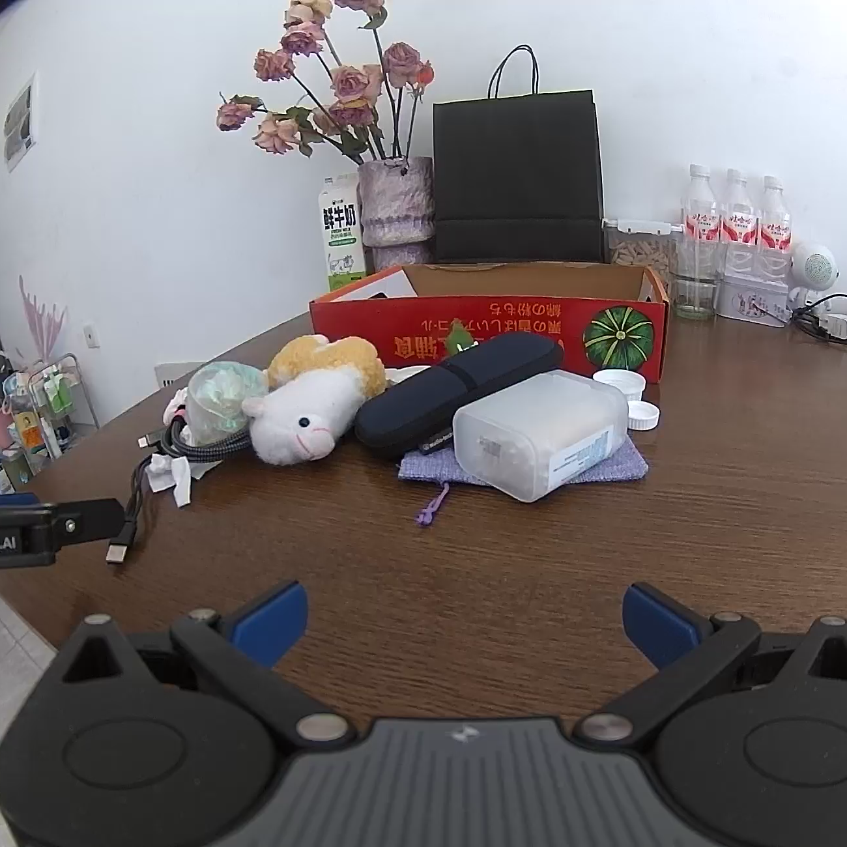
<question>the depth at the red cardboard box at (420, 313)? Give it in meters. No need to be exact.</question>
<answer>0.40 meters</answer>
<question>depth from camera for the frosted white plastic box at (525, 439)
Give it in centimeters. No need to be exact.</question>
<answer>23 centimeters</answer>
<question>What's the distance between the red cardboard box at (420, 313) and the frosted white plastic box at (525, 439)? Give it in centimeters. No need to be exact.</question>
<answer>22 centimeters</answer>
